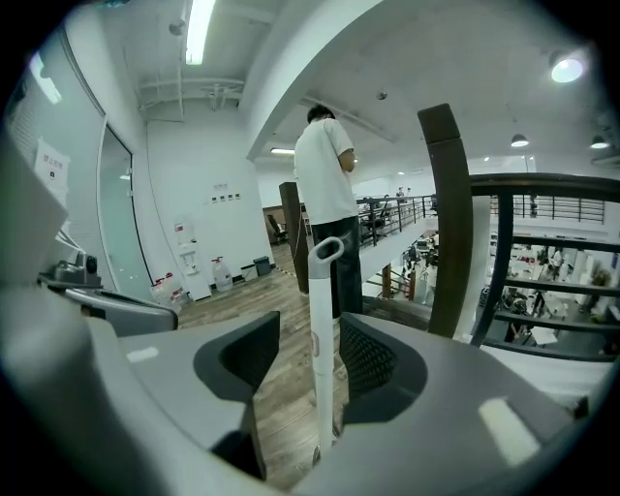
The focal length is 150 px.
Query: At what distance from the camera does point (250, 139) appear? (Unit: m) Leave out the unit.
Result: 2.079
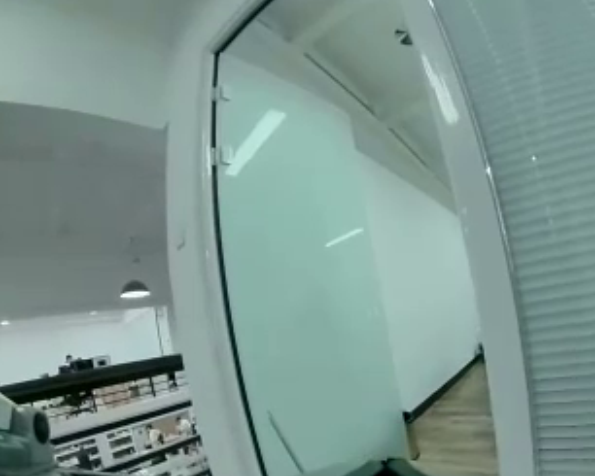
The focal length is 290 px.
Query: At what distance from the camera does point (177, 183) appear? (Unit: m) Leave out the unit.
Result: 1.386
